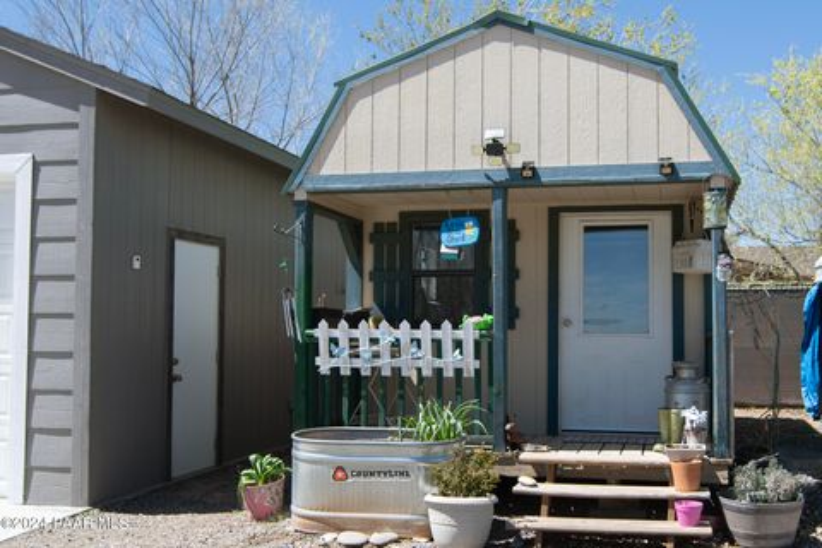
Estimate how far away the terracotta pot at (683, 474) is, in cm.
585.2
